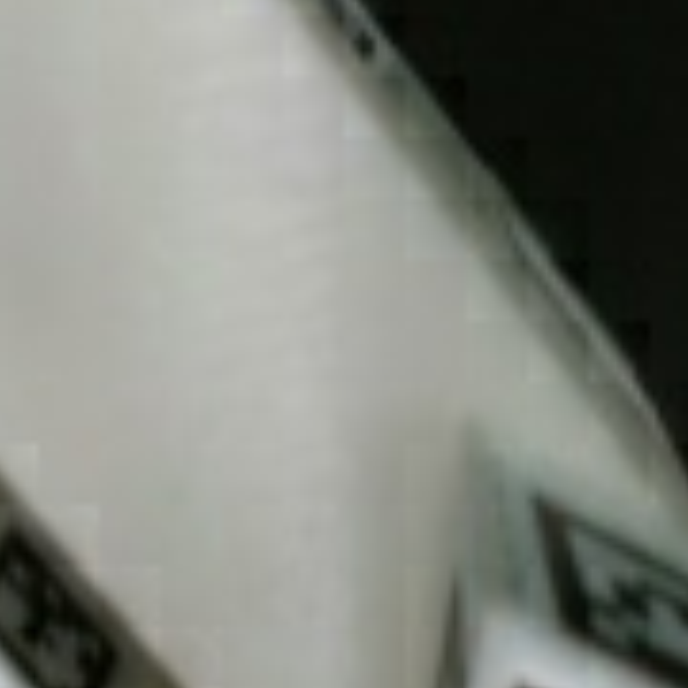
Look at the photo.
From where the picture was taken, the spot at x=256, y=301 is about 10 cm away.
The depth of the big white plate located at x=149, y=187 is 10 cm.
Between the spot at x=523, y=676 and the spot at x=240, y=516, the lens is nearest to the spot at x=523, y=676.
The Euclidean distance from the spot at x=516, y=317 to the spot at x=523, y=676 measures 3 cm.
From where the picture was taken, the spot at x=516, y=317 is about 10 cm away.
distance from the spot at x=256, y=301 to the big white plate located at x=149, y=187 is roughly 1 cm
